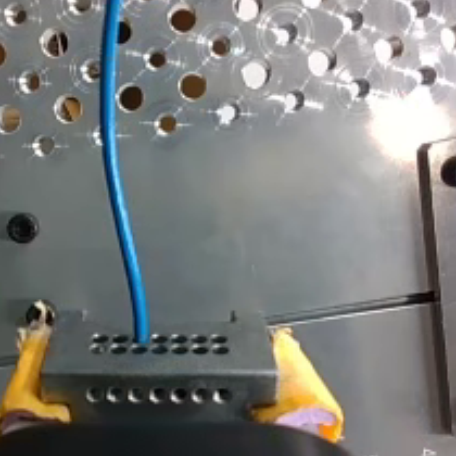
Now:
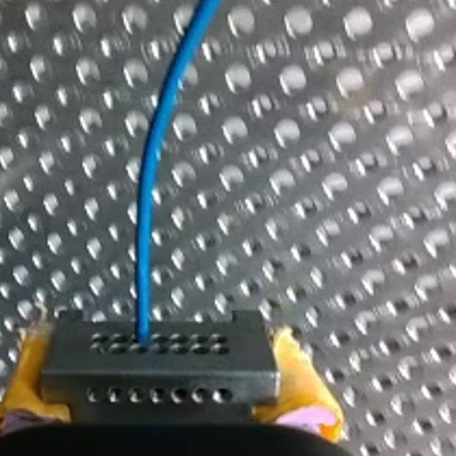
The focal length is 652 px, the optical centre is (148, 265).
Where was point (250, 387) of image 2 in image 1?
moved
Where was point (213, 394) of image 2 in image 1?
moved
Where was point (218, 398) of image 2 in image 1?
moved
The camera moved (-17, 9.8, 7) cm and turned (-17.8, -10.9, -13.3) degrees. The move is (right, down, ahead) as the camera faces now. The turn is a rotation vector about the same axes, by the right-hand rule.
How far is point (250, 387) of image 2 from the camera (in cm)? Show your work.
In image 1: it moved, so can't triangulate
Depth ~ 10.8 cm
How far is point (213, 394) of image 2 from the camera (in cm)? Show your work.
In image 1: it moved, so can't triangulate
Depth ~ 10.8 cm
